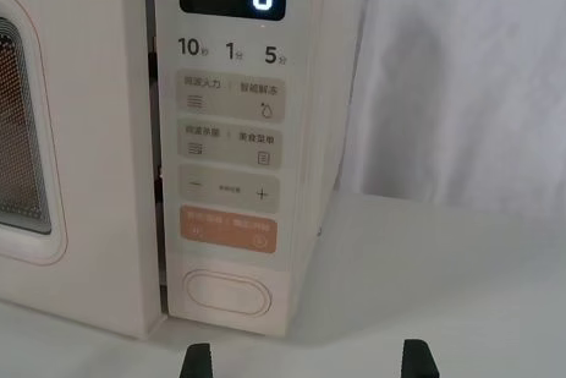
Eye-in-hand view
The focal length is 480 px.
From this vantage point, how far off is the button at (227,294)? ~30.5 cm
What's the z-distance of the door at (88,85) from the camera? ~24.6 cm
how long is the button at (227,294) ~5.7 cm
